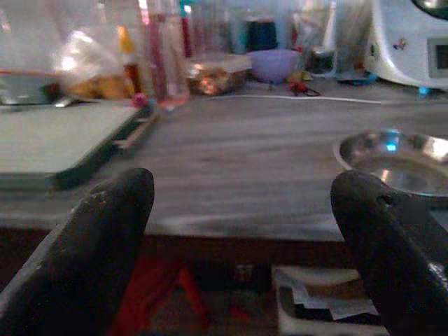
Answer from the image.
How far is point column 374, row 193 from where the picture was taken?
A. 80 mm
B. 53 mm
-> A
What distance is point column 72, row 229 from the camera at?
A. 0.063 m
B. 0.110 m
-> A
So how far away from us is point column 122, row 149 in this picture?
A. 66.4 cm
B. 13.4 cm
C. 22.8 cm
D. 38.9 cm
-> D
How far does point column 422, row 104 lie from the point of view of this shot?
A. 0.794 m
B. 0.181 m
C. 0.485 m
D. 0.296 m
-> C
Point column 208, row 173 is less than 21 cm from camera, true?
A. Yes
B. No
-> B
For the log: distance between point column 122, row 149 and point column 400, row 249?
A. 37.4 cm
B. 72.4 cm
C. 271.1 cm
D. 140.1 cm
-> A
